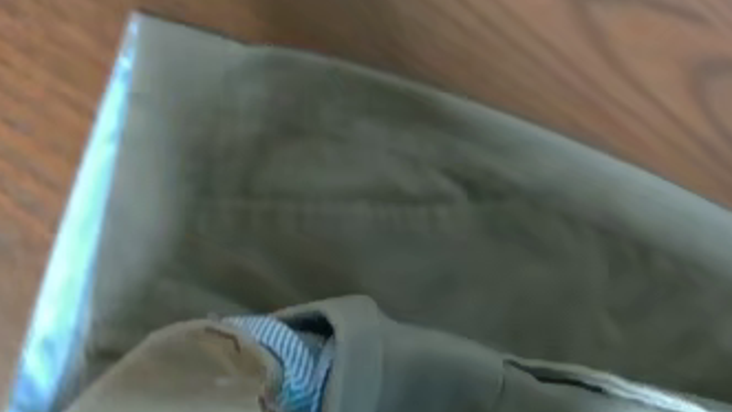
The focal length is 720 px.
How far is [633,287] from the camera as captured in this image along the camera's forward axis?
15.25 inches

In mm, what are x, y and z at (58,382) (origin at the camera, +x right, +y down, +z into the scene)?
(-117, 67, 266)

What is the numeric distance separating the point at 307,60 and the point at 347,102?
0.03 meters

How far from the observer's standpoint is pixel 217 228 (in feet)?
1.00

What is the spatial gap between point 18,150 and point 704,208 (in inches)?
14.01

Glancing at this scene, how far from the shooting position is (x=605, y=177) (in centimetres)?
38.8

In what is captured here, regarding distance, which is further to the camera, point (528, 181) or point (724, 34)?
point (724, 34)

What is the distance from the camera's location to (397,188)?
0.34 meters

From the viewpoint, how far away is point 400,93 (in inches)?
13.63

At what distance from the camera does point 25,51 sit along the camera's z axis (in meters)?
0.28

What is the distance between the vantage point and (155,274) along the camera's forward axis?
29.0 cm

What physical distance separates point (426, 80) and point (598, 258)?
0.13m

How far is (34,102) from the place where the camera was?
0.910ft

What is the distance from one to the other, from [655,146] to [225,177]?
0.24 metres

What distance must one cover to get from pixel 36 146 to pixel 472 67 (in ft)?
0.69

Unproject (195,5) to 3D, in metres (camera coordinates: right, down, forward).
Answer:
(-0.075, -0.088, 0.310)

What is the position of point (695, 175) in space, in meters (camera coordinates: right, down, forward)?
(0.186, -0.018, 0.414)

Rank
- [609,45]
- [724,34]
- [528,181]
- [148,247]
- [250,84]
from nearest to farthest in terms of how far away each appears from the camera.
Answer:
1. [148,247]
2. [250,84]
3. [528,181]
4. [609,45]
5. [724,34]

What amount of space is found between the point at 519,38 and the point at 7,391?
29.0cm

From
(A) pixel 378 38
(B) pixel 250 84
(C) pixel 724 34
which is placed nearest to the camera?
(B) pixel 250 84

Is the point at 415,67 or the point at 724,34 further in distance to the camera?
the point at 724,34

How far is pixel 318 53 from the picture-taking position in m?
0.33

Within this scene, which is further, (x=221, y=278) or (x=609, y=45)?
(x=609, y=45)
